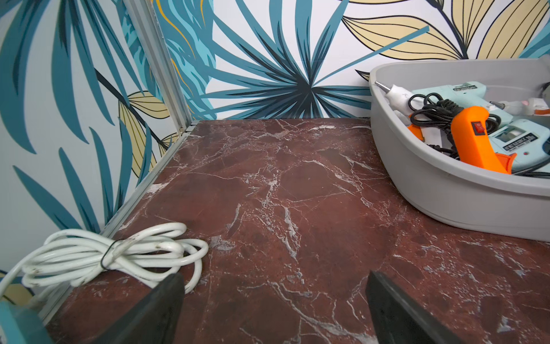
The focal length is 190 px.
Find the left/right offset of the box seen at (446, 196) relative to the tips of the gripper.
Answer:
From here, 6.6 inches to the right.
